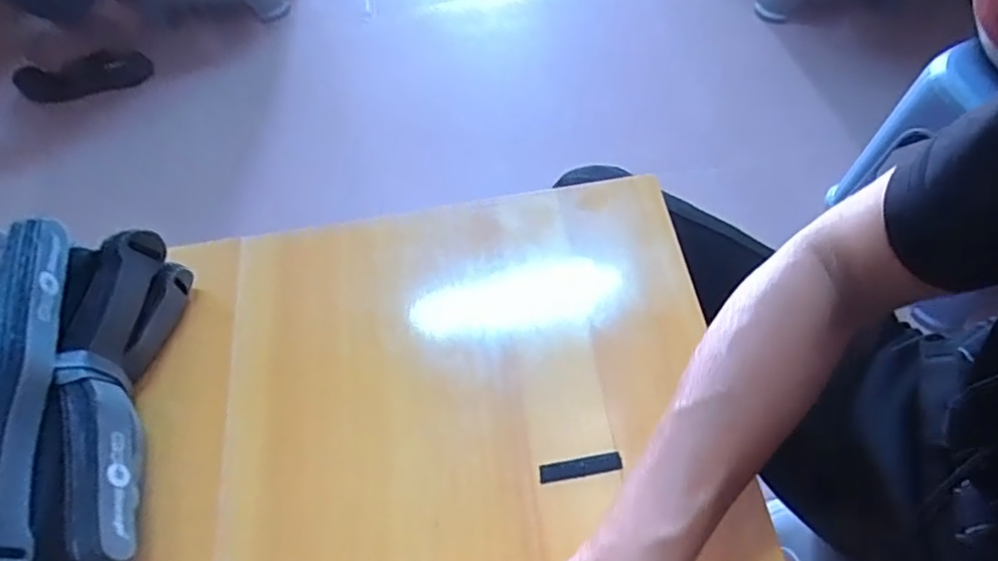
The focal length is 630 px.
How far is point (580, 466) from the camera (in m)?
0.359
